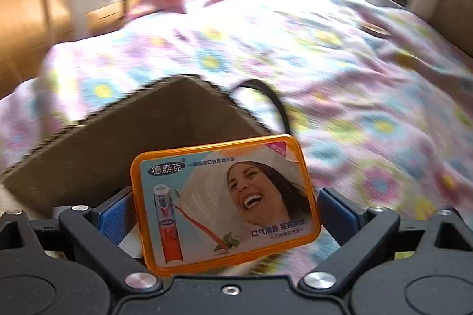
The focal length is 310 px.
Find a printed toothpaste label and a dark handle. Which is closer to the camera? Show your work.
Printed toothpaste label: at (225, 201), depth ~ 13.3 cm
Dark handle: at (274, 97), depth ~ 23.3 cm
Depths: 13.3 < 23.3
Answer: printed toothpaste label
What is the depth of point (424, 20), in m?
0.719
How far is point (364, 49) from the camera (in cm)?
54.7
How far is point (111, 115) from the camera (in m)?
0.260
